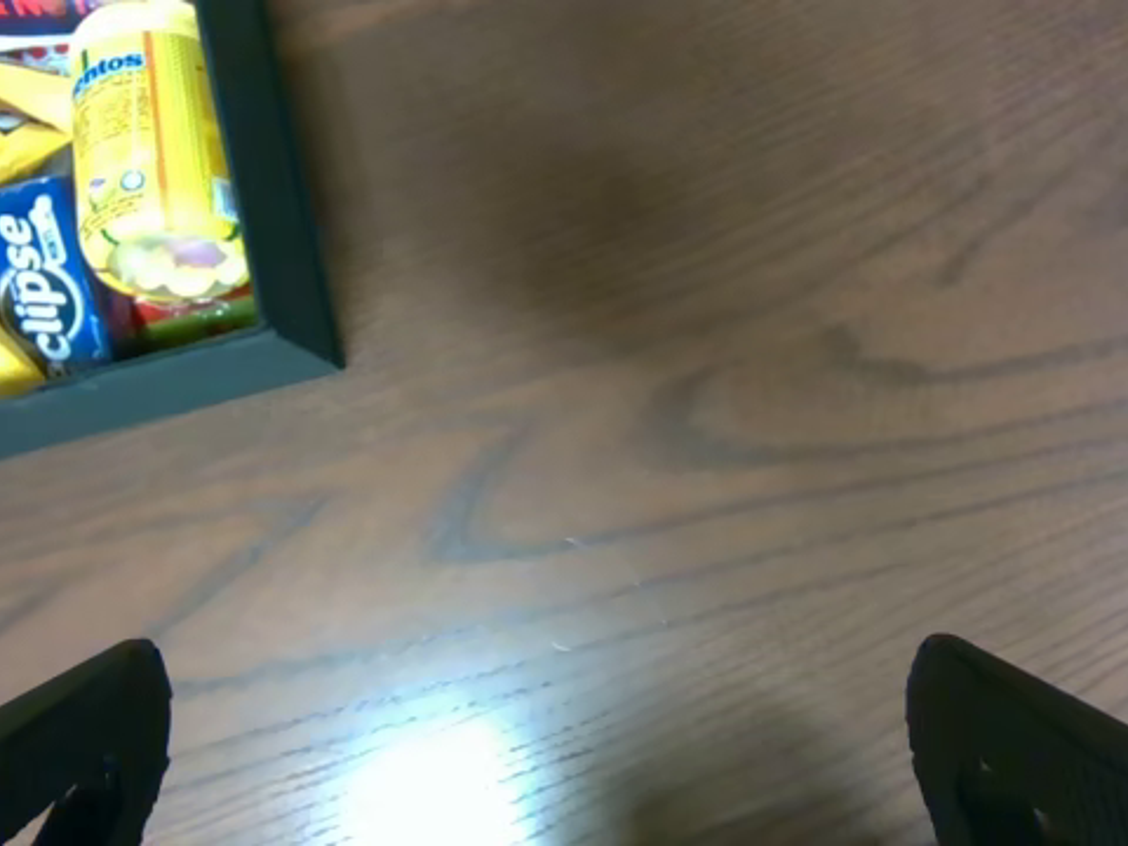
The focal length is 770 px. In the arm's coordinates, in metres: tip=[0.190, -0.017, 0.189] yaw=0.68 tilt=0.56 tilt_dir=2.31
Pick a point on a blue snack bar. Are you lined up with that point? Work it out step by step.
Blue snack bar: at (22, 219)
Where the gripper would land: (549, 577)
Gap right in the image: about -0.180 m
Gap up in the image: about 0.121 m
Image right, in the arm's axes = (cos(yaw), sin(yaw)) = (cos(0.68), sin(0.68)) = (0.778, 0.629)
Image up, in the arm's axes = (-sin(yaw), cos(yaw)) = (-0.629, 0.778)
Move = gap right * image right + gap up * image up = -0.180 * (0.778, 0.629) + 0.121 * (-0.629, 0.778) = (-0.216, -0.019) m
Target = tip + move = (0.190, -0.017) + (-0.216, -0.019) = (-0.026, -0.036) m
Distance to move = sqrt((-0.216)^2 + (-0.019)^2) = 0.217 m
Lined up (within 0.02 m)? 0.217 >= 0.02, so no
